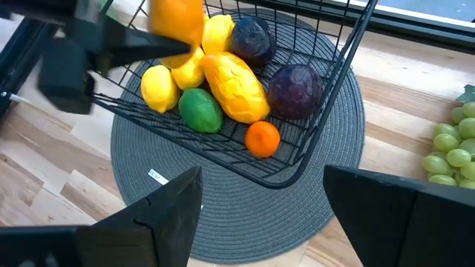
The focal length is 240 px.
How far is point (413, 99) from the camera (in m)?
0.297
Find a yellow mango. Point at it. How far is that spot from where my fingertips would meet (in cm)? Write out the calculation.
Where the fingertips would meet: at (265, 175), depth: about 10.9 cm
Yellow mango: at (234, 87), depth: about 29.4 cm
Ahead = object depth - fingertip depth = 29.4 - 10.9 = 18.5 cm
Right of the fingertips: about -2.1 cm
Down from the fingertips: about -7.5 cm
Straight-line distance = sqrt(ahead^2 + right^2 + down^2) = sqrt(18.5^2 + (-2.1)^2 + (-7.5)^2) = 20.1 cm
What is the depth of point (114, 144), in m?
0.386
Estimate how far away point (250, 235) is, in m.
0.300
